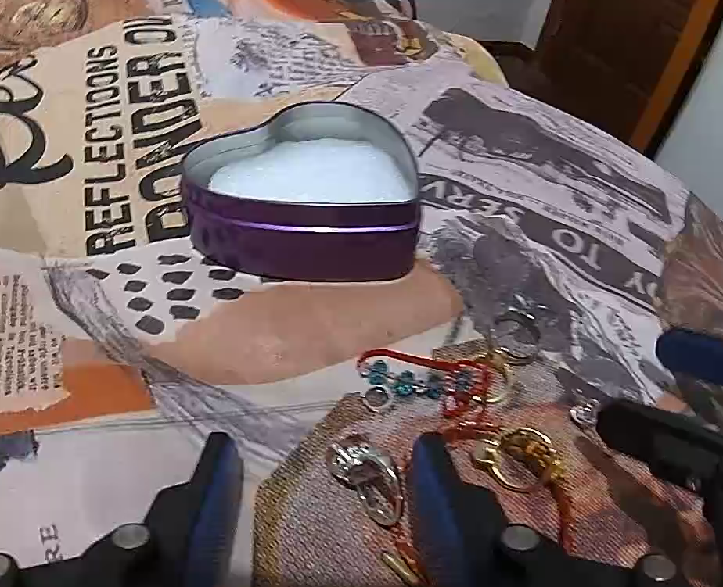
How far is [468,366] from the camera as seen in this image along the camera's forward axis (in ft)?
0.553

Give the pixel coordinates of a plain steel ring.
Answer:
(518, 326)

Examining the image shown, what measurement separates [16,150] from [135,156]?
7.8 cm

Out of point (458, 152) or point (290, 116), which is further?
point (458, 152)

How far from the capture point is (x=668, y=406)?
15.9 cm

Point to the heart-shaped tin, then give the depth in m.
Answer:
(302, 188), 0.192 m

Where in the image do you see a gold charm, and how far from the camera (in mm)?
(522, 451), 141 mm

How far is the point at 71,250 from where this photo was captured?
18.2 centimetres

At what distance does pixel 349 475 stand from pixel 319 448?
12 millimetres

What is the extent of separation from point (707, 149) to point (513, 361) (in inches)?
46.48

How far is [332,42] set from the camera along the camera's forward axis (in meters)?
0.386

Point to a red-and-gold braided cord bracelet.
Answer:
(566, 509)

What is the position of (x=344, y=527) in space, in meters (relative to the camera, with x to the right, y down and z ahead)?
(-0.004, 0.063, 0.119)

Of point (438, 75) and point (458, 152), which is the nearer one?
point (458, 152)

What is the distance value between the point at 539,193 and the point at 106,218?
21.8 centimetres

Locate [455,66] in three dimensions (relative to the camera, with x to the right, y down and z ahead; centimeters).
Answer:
(8.5, -20.2, 38.9)

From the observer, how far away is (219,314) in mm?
169

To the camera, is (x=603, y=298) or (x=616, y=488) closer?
(x=616, y=488)

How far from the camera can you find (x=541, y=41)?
1.901 m

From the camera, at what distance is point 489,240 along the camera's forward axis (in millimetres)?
208

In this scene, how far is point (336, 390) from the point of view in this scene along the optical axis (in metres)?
0.156
